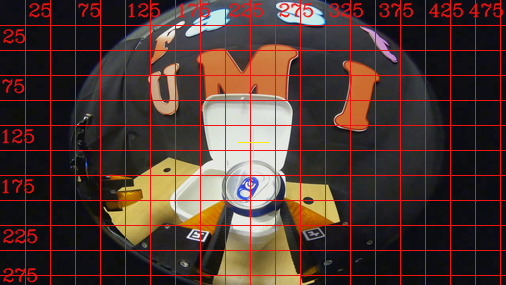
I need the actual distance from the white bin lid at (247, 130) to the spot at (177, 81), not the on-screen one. ~0.43 m
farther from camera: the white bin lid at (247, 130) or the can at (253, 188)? Probably the white bin lid.
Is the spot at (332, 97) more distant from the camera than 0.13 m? Yes
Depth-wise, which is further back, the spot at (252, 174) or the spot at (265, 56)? The spot at (265, 56) is deeper.
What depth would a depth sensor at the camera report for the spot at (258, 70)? Estimated at 0.32 m.
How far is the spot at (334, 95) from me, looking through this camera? The camera is 0.31 m from the spot at (334, 95).
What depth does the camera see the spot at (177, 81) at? The camera is 0.39 m from the spot at (177, 81).
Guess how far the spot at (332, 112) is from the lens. 0.35 m.
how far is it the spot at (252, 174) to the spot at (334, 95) They're about 0.38 m apart.
